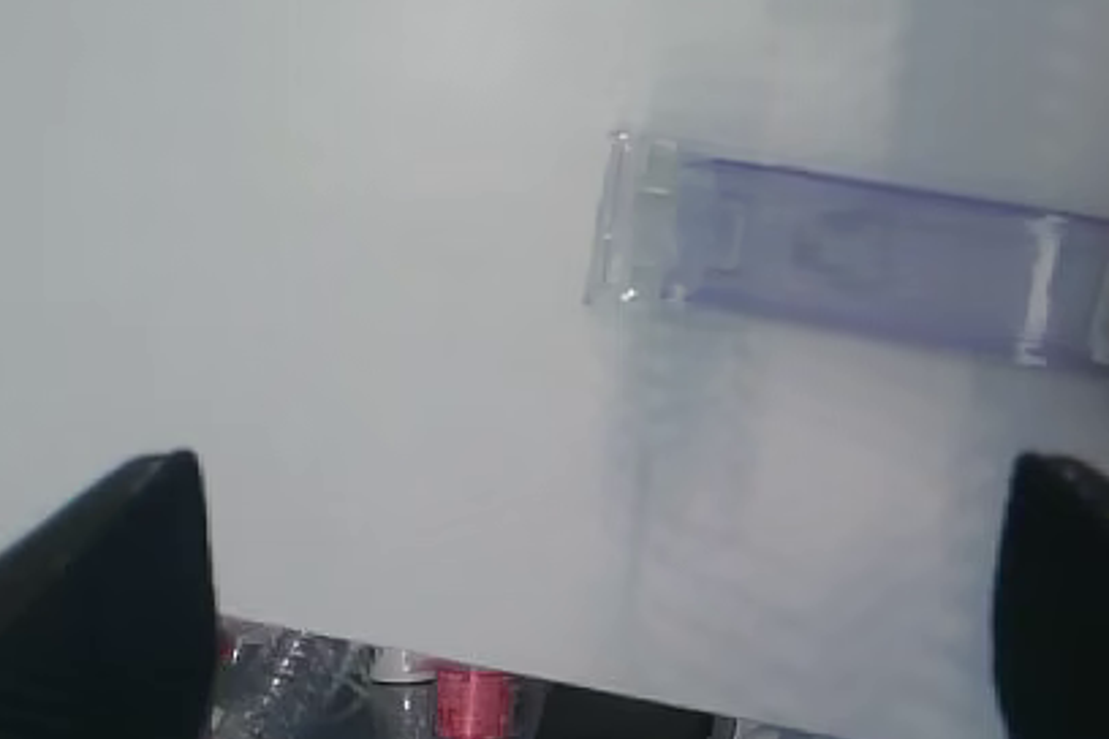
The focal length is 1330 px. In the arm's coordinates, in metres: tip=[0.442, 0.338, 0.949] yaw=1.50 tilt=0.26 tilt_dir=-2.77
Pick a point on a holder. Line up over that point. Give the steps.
Holder: pixel (892, 259)
Going straight down, the gripper lands at: (678, 219)
Offset right in the picture ≈ 0.046 m
Offset up in the picture ≈ -0.008 m
Picture right, in the arm's axes = (cos(yaw), sin(yaw)) = (cos(1.50), sin(1.50)) = (0.071, 0.997)
Picture up, in the arm's axes = (-sin(yaw), cos(yaw)) = (-0.997, 0.071)
Move = offset right × picture right + offset up × picture up = 0.046 × (0.071, 0.997) + (-0.008) × (-0.997, 0.071) = (0.011, 0.045) m
Target = tip + move = (0.442, 0.338) + (0.011, 0.045) = (0.453, 0.383) m
Length of the move = √(0.011² + 0.045²) = 0.046 m
Lined up already (within 0.02 m)? 0.046 ≥ 0.02, so no
